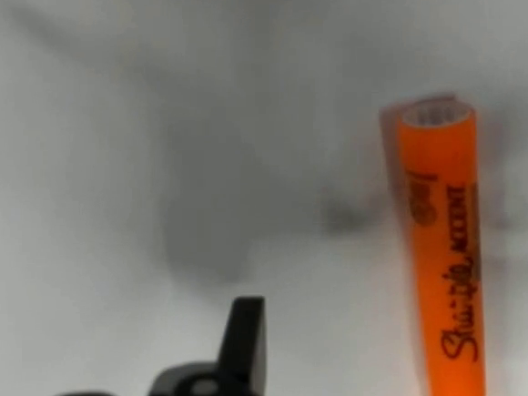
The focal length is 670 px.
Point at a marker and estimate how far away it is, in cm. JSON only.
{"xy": [436, 123], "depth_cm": 14.9}
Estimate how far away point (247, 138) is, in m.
0.161
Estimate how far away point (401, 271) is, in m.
0.184
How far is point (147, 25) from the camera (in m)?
0.147
